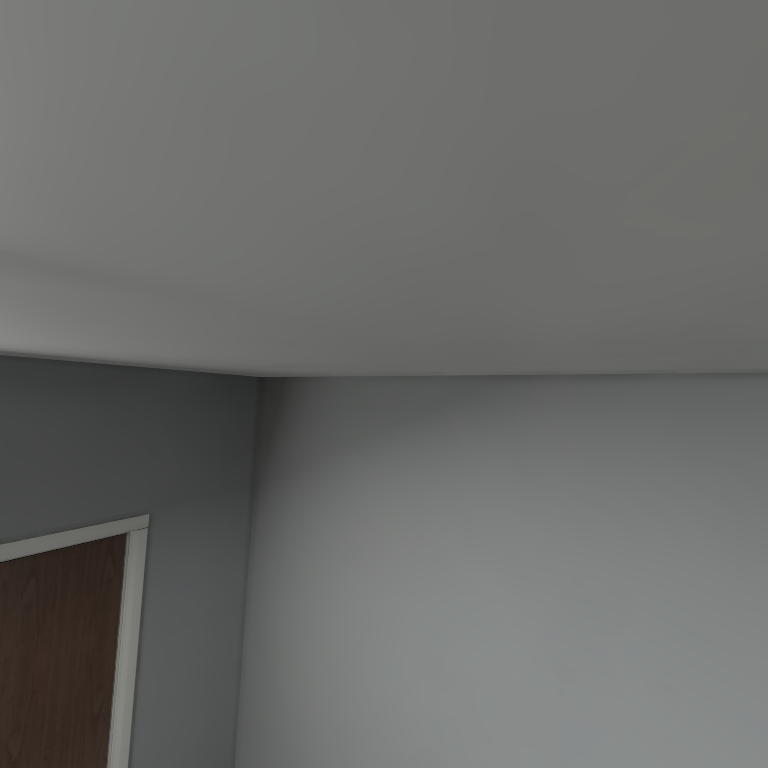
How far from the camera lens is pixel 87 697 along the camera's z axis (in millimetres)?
1005

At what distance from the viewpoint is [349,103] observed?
0.061 metres

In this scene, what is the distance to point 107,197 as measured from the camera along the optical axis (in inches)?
3.81

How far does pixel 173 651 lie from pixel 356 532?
100.3 cm

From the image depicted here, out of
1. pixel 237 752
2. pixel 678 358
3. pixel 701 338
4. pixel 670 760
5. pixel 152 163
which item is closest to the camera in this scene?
pixel 152 163

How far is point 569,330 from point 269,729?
5.997 feet

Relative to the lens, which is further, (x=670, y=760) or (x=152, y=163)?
(x=670, y=760)

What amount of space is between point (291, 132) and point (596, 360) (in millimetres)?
432

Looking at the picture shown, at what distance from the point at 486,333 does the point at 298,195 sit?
0.208 metres

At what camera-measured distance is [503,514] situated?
63.4cm

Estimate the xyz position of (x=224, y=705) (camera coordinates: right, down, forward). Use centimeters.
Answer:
(-71.9, 144.9, 132.9)

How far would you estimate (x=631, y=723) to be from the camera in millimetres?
478

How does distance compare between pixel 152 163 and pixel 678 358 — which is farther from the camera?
pixel 678 358

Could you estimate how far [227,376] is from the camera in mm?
1322

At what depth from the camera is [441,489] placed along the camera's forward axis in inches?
29.05

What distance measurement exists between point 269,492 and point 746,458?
141.1 cm

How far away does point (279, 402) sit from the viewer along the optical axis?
1306 mm

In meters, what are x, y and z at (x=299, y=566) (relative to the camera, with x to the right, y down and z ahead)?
(-0.322, 0.695, 1.124)

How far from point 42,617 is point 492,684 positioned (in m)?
1.343

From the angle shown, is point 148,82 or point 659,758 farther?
point 659,758

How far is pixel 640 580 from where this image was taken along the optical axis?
0.482 metres

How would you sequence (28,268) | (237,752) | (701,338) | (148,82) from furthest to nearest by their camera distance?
(237,752) → (701,338) → (28,268) → (148,82)

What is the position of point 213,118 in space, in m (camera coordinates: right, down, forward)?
(-0.038, -0.060, 0.066)
